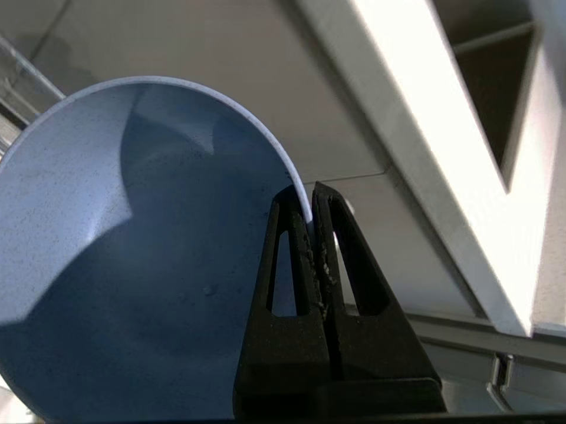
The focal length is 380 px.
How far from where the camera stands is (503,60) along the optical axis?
613mm

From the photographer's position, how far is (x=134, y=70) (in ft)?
1.42

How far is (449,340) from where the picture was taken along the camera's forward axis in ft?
1.98

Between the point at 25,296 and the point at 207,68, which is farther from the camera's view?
the point at 207,68

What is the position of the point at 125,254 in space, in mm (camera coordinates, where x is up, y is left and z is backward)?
(-19, 72, -172)

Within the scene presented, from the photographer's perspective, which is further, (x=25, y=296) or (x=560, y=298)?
(x=560, y=298)

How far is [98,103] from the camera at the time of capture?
0.14 metres

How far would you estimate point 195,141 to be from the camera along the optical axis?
0.16 m

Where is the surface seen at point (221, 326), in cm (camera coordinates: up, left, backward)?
(-5.1, 2.8, -16.8)

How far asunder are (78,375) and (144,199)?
0.08 meters

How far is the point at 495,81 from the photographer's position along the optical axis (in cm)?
59.8

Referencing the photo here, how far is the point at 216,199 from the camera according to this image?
0.553ft

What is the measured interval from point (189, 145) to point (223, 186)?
0.074 feet

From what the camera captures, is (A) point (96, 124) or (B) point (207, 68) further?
(B) point (207, 68)

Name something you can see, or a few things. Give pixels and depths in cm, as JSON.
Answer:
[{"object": "blue bowl", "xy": [126, 252], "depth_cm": 17.2}]

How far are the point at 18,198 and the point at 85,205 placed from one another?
0.03m

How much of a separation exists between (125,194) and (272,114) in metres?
0.26

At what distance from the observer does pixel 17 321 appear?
0.14 metres
